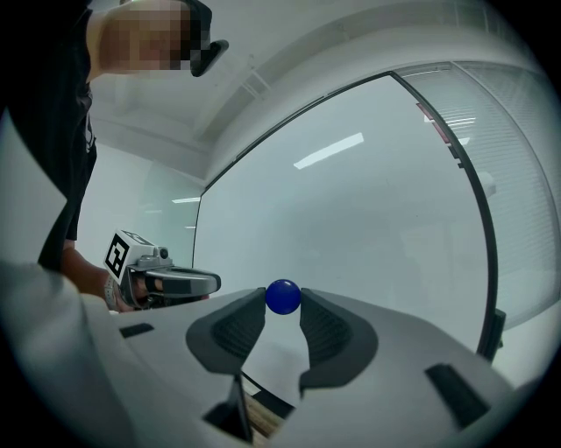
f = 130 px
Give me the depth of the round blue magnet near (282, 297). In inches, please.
The depth is 4.0 inches.
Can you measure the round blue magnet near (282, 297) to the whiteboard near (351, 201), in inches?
Roughly 8.1 inches.
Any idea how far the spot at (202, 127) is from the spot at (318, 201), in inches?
Straight line: 106.1 inches.
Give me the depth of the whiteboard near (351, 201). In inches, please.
The whiteboard near (351, 201) sits about 8.9 inches away.
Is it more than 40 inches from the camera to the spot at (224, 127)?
Yes
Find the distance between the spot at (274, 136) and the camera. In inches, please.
Maybe 16.7 inches.
